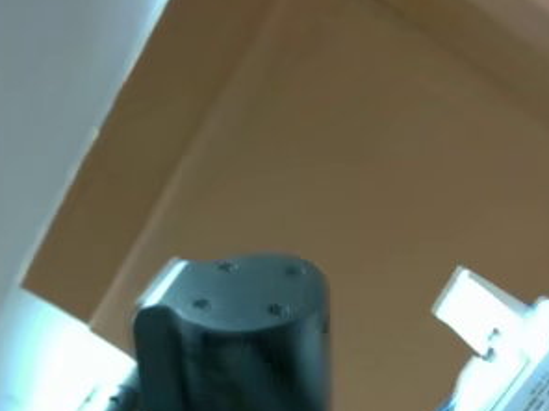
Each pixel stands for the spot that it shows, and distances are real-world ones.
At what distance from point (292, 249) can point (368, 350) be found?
19.7 centimetres

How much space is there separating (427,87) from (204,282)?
2.300 ft

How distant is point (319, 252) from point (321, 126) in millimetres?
186

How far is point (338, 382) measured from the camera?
36.37 inches

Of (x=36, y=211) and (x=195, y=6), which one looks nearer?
(x=195, y=6)

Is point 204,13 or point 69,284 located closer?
point 204,13

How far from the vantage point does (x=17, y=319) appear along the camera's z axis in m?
2.299

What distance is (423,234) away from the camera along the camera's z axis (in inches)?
34.56

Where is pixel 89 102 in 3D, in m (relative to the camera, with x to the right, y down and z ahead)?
(-0.645, -0.358, 2.163)

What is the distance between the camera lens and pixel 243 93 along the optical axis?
34.98 inches

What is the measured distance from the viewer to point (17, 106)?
2.168m

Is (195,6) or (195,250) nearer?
(195,6)

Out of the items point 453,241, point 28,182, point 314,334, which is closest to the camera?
point 314,334

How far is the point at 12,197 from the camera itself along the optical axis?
2.222m

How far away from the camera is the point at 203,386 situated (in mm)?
198

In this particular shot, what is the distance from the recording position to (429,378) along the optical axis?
35.95 inches

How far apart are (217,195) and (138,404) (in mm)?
689

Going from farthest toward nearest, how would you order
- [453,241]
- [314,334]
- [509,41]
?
[453,241], [509,41], [314,334]

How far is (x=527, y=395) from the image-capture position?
0.177m

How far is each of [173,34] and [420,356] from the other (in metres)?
0.601

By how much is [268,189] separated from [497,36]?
38.4cm

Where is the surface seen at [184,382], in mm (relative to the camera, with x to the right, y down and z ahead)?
(-30, 60, 202)

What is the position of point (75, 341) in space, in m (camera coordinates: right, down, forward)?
(-0.760, 0.523, 2.292)
